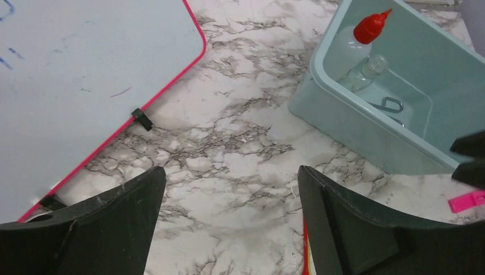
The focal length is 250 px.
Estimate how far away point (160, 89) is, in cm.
36.6
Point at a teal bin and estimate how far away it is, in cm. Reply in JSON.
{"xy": [433, 79], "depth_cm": 45.1}
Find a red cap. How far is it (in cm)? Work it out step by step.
Position in the image: (368, 30)
Endpoints: (367, 17), (381, 31)
Span in the image = √((381 - 367)² + (31 - 17)²) = 20 px
Actual span ≈ 2.8 cm
Depth = focal length × actual span / span in the image = 250 × 2.8 / 20 = 35.0 cm
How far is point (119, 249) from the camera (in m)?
0.092
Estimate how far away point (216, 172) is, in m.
0.391
